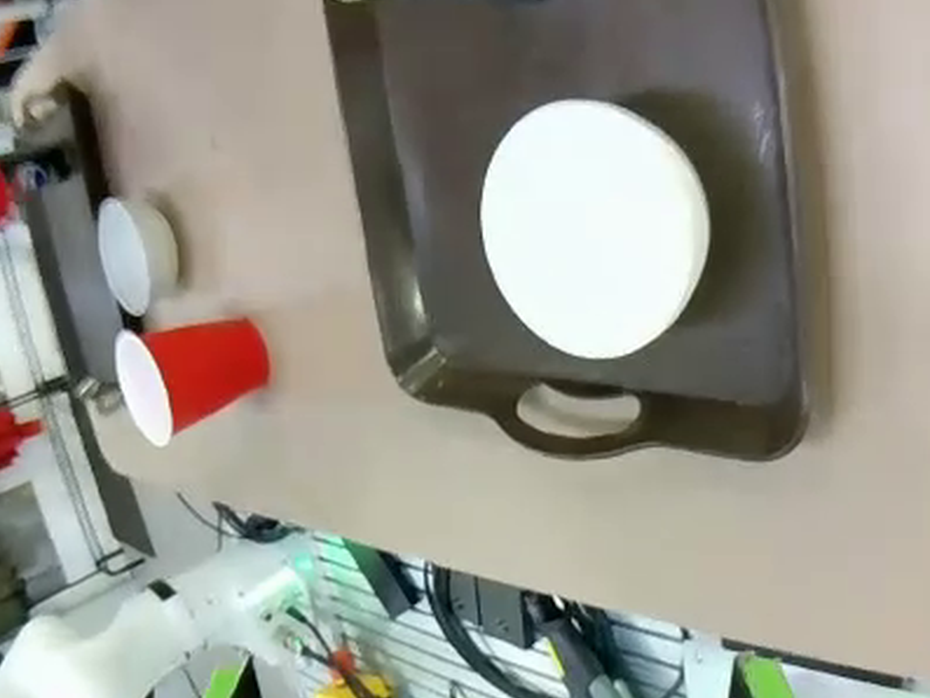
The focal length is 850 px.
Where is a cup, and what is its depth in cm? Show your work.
Position in the image: (183, 373)
Opposite edges: (188, 326), (198, 419)
Apparent size = sqrt((198 - 188)**2 + (419 - 326)**2) = 94 px
Physical size ~ 7.9 cm
Depth = focal length * physical size / apparent size = 850 * 7.9 / 94 = 71.4 cm
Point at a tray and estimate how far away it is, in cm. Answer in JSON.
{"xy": [657, 22], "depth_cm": 34.9}
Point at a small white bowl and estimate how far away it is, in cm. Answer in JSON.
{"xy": [137, 240], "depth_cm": 72.4}
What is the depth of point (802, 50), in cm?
30.9
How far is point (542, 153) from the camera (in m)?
0.358
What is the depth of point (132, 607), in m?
1.038
